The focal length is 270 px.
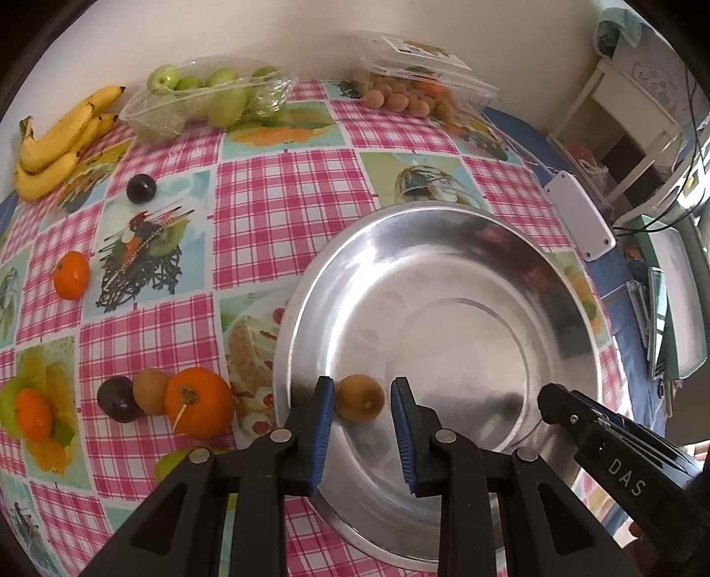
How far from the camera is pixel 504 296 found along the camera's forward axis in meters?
0.194

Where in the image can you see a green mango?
(175,461)

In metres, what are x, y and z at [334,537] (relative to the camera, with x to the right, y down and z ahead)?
(-0.014, 0.129, 0.116)

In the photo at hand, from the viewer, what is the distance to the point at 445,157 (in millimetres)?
245

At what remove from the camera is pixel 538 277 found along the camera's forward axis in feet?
0.614

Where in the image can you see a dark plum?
(117, 405)

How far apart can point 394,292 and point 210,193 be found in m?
0.164

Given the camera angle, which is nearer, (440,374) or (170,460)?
(170,460)

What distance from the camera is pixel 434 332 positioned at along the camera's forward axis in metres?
0.173

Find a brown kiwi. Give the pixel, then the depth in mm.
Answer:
(359, 396), 128 mm

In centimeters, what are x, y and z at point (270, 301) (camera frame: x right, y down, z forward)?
(-5.4, -0.7, 15.9)

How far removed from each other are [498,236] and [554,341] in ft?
0.329

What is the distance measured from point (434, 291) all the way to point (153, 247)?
0.208 meters

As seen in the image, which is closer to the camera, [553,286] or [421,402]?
[421,402]

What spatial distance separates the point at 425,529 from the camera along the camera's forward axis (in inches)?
4.75

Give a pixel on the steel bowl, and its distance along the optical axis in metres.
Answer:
(444, 230), 0.180 metres

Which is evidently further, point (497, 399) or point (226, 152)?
point (226, 152)

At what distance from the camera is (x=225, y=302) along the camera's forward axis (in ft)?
0.502

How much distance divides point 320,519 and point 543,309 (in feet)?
0.732

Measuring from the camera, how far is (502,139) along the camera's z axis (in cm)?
31.4

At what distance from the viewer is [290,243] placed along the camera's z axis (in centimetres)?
17.7
